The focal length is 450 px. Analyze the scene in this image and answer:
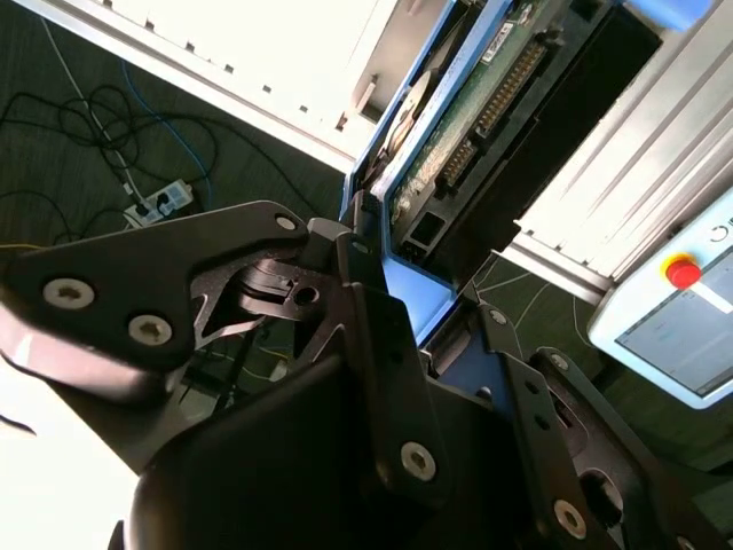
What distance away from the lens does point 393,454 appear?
66 mm

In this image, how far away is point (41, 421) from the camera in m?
0.065

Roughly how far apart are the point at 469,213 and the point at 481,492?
79mm

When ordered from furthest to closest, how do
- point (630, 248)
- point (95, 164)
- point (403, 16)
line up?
point (95, 164) > point (630, 248) > point (403, 16)

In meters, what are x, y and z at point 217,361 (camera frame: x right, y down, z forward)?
(-0.566, 0.340, 1.730)

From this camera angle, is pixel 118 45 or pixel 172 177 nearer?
pixel 118 45

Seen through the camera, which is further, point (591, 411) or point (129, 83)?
point (129, 83)

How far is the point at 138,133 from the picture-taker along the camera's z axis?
1317 mm

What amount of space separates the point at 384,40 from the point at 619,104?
0.237 meters

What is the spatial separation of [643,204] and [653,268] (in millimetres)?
70

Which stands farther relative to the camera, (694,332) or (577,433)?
(694,332)

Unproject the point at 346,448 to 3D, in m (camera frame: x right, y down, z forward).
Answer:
(-0.003, 0.027, 0.070)

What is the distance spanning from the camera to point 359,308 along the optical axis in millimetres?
92

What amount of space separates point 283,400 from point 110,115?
149.5 centimetres

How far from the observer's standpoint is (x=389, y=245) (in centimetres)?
13.9

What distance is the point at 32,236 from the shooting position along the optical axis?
4.878 feet

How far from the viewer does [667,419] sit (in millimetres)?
1795

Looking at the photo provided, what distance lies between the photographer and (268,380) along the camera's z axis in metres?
1.789

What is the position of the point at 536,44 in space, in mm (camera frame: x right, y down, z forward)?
(43, -57, 113)

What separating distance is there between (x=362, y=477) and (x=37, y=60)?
1587 mm

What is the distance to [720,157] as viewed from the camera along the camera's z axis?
45.7 centimetres

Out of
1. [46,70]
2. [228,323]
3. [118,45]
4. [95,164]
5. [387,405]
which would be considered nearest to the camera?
[387,405]

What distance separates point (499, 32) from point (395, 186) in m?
0.059
